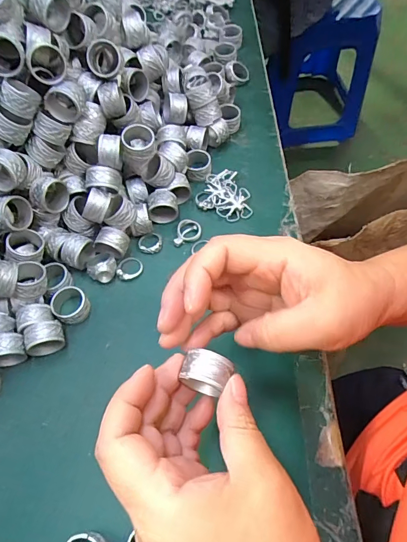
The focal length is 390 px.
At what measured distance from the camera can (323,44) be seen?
104.7 cm

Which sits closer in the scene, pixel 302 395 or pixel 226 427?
pixel 226 427

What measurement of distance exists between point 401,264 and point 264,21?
1016 mm

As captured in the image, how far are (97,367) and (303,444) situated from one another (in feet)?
0.53

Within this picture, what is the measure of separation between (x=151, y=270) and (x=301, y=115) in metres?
1.25

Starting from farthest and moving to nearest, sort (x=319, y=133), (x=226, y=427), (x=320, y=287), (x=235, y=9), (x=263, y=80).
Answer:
(x=319, y=133) → (x=235, y=9) → (x=263, y=80) → (x=320, y=287) → (x=226, y=427)

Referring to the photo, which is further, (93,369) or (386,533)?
(93,369)

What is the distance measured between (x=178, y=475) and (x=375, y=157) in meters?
1.32

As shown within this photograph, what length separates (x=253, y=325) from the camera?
0.739 ft

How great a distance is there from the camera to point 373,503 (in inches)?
10.13

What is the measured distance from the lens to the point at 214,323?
245mm

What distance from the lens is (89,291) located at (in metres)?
0.33

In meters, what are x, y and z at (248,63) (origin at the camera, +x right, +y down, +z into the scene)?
(0.054, -0.248, 0.462)

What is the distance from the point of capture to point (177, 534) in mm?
146

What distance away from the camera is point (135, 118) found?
1.138ft

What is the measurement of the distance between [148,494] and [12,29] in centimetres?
32.3

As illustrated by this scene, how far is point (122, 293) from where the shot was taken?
0.33 metres

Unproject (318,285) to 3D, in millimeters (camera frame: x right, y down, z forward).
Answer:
(62, 8, 209)

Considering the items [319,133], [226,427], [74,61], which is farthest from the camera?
[319,133]

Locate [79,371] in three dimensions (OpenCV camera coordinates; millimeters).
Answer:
(-95, 77, 297)

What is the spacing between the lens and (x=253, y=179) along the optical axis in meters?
0.38

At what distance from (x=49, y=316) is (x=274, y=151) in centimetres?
27.0

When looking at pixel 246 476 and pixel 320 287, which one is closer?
pixel 246 476
